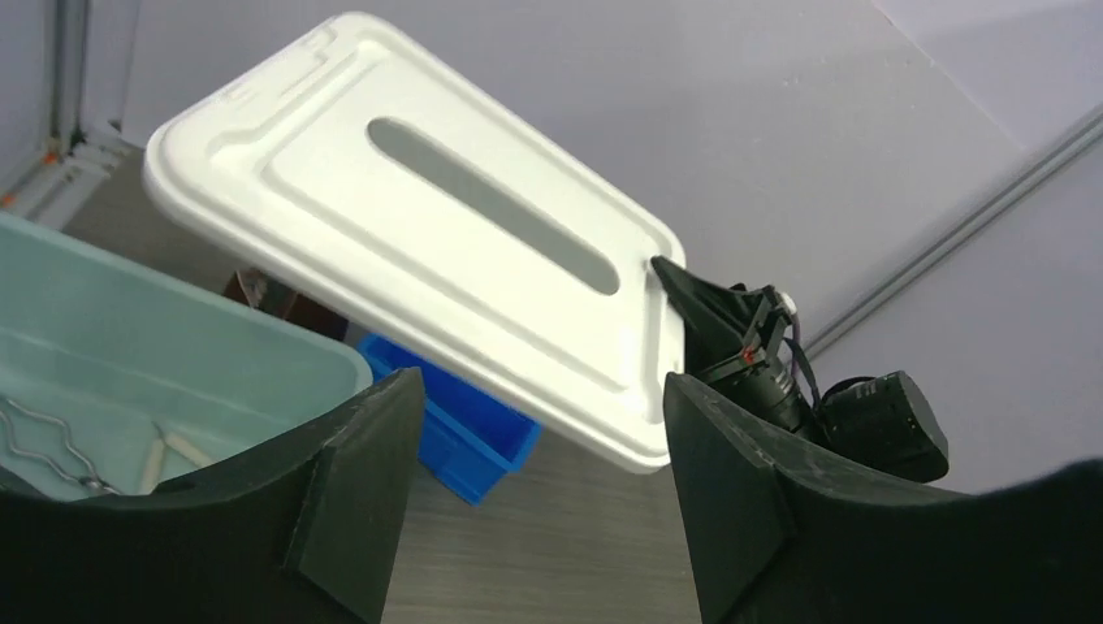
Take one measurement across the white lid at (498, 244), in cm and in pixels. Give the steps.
Real size ≈ 28.4 cm
Edge pixels: (221, 88), (682, 348)
Apparent size = √((682 - 221)² + (348 - 88)²) = 529 px
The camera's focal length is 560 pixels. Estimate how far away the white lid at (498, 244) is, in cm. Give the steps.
Depth = focal length · real size / apparent size = 560 · 28.4 / 529 = 30.1 cm
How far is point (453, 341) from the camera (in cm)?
25.7
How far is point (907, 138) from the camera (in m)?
0.809
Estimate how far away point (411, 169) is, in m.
0.303
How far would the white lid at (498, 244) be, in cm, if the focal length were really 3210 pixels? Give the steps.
Depth = focal length · real size / apparent size = 3210 · 28.4 / 529 = 172.3 cm
